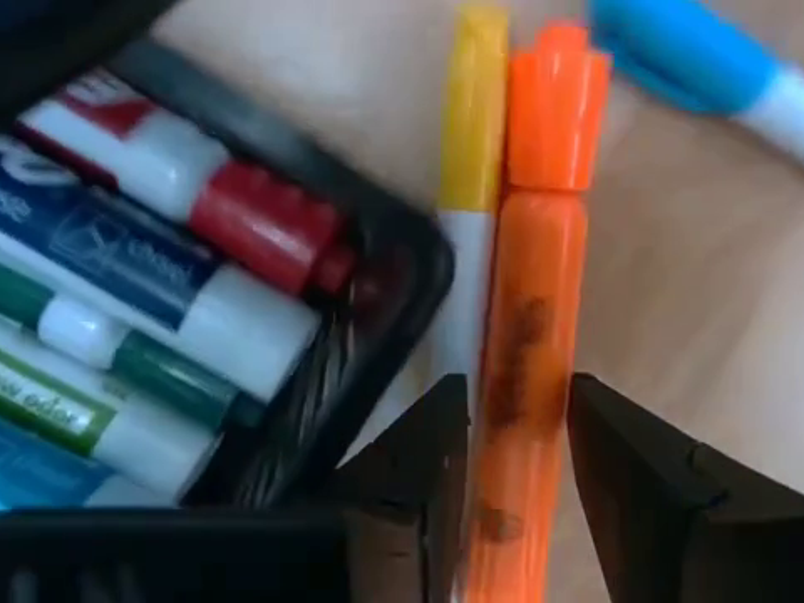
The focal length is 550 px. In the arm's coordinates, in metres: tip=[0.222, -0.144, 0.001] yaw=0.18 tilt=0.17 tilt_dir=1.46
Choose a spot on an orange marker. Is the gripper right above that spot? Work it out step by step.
Orange marker: at (530, 319)
Spot straight below the gripper: (521, 401)
Offset right in the image ≈ 0.001 m
Offset up in the image ≈ 0.019 m
Image right, in the arm's axes = (cos(yaw), sin(yaw)) = (cos(0.18), sin(0.18)) = (0.984, 0.179)
Image up, in the arm's axes = (-sin(yaw), cos(yaw)) = (-0.179, 0.984)
Move = offset right * image right + offset up * image up = 0.001 * (0.984, 0.179) + 0.019 * (-0.179, 0.984) = (-0.002, 0.019) m
Goal = tip + move = (0.222, -0.144) + (-0.002, 0.019) = (0.220, -0.125) m
Distance to move = sqrt((-0.002)^2 + 0.019^2) = 0.019 m
Lined up (within 0.02 m)? 0.019 < 0.02, so yes
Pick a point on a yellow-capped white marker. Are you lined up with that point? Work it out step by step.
Yellow-capped white marker: at (471, 185)
Spot straight below the gripper: (521, 401)
Offset right in the image ≈ -0.010 m
Offset up in the image ≈ 0.042 m
Image right, in the arm's axes = (cos(yaw), sin(yaw)) = (cos(0.18), sin(0.18)) = (0.984, 0.179)
Image up, in the arm's axes = (-sin(yaw), cos(yaw)) = (-0.179, 0.984)
Move = offset right * image right + offset up * image up = -0.010 * (0.984, 0.179) + 0.042 * (-0.179, 0.984) = (-0.017, 0.040) m
Goal = tip + move = (0.222, -0.144) + (-0.017, 0.040) = (0.205, -0.104) m
Distance to move = sqrt((-0.017)^2 + 0.040^2) = 0.043 m
Lined up (within 0.02 m)? 0.043 >= 0.02, so no
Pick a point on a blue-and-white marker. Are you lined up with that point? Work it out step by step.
Blue-and-white marker: at (786, 92)
Spot straight below the gripper: (521, 401)
Offset right in the image ≈ 0.051 m
Offset up in the image ≈ 0.060 m
Image right, in the arm's axes = (cos(yaw), sin(yaw)) = (cos(0.18), sin(0.18)) = (0.984, 0.179)
Image up, in the arm's axes = (-sin(yaw), cos(yaw)) = (-0.179, 0.984)
Move = offset right * image right + offset up * image up = 0.051 * (0.984, 0.179) + 0.060 * (-0.179, 0.984) = (0.039, 0.068) m
Goal = tip + move = (0.222, -0.144) + (0.039, 0.068) = (0.261, -0.076) m
Distance to move = sqrt(0.039^2 + 0.068^2) = 0.078 m
Lined up (within 0.02 m)? 0.078 >= 0.02, so no
